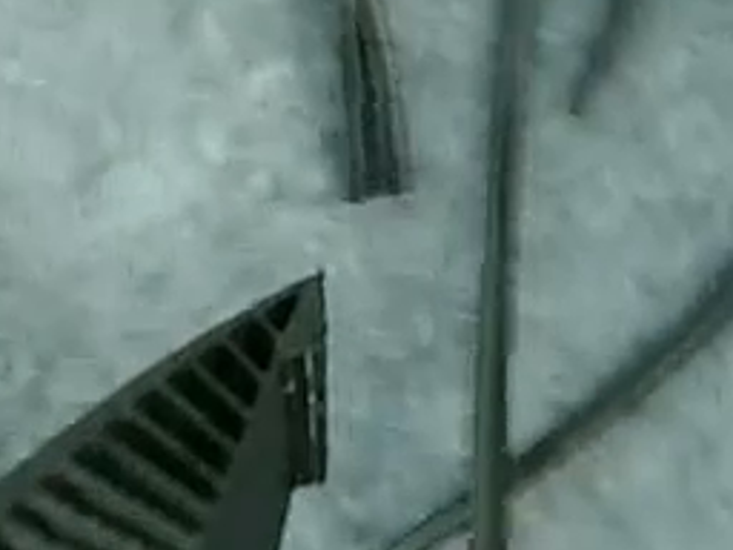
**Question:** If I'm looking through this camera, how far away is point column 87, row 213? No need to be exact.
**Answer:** The camera is 8 in from point column 87, row 213.

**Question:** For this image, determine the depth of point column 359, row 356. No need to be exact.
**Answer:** About 8 in from the camera.

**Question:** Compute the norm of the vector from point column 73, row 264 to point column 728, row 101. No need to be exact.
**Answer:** Approximately 4 in.

